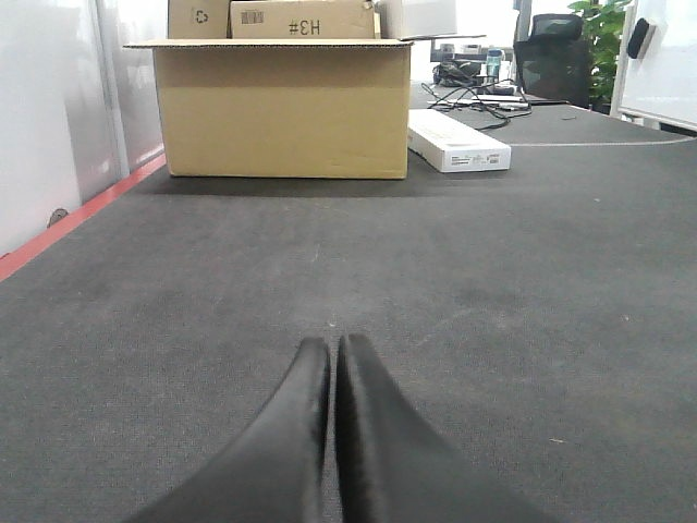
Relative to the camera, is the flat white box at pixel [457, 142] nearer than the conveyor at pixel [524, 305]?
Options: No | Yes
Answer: No
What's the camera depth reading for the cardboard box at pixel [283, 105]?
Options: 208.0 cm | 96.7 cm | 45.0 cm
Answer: 96.7 cm
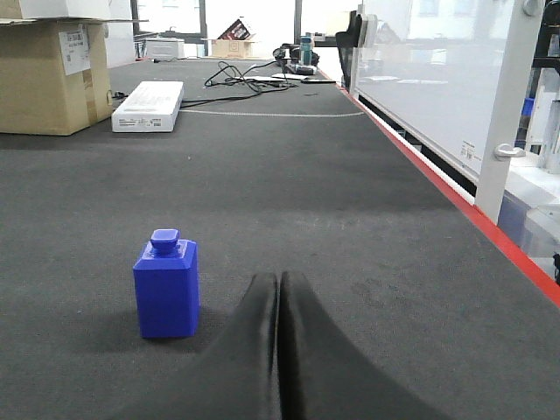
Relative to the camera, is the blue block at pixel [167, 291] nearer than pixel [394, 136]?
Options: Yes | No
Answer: Yes
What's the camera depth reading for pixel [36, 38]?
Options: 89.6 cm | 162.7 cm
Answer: 89.6 cm
